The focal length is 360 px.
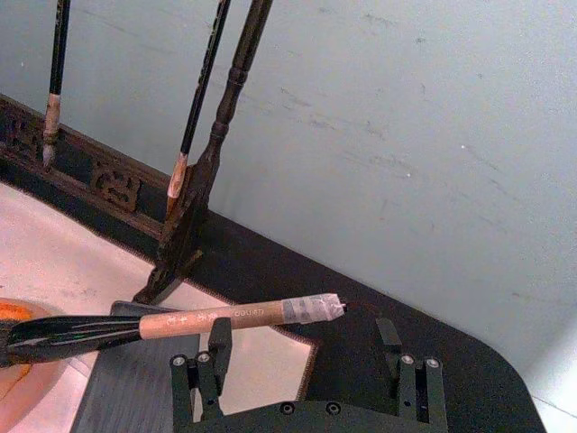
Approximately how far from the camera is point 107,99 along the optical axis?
1.586 ft

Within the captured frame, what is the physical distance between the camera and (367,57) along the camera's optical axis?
0.38 m

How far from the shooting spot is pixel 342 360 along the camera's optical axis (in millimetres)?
336

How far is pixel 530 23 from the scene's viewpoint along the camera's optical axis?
332mm

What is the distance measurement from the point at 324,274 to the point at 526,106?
286mm

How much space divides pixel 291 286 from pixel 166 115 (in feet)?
0.91

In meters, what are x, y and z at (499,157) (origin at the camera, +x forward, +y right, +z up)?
(0.379, 0.229, 0.064)

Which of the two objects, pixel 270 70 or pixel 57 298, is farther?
pixel 270 70

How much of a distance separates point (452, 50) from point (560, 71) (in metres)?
0.10

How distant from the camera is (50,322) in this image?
0.19 meters

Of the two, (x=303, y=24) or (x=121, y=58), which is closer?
(x=303, y=24)

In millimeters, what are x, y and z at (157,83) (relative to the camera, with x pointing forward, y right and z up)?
(455, -167, 172)

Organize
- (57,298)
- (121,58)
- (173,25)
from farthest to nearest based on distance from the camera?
1. (121,58)
2. (173,25)
3. (57,298)

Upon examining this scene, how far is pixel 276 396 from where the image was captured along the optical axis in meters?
0.28

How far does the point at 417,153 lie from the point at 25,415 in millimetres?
405

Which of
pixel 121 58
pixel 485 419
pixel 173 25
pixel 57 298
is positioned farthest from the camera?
pixel 121 58

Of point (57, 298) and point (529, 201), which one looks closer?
point (57, 298)

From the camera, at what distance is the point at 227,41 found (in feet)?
1.35

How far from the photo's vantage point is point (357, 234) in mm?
454

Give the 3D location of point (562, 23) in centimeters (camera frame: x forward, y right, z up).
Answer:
(32.6, 25.4, 17.9)

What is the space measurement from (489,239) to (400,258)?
103mm

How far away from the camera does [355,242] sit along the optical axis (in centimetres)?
45.8

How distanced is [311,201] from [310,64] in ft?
0.53
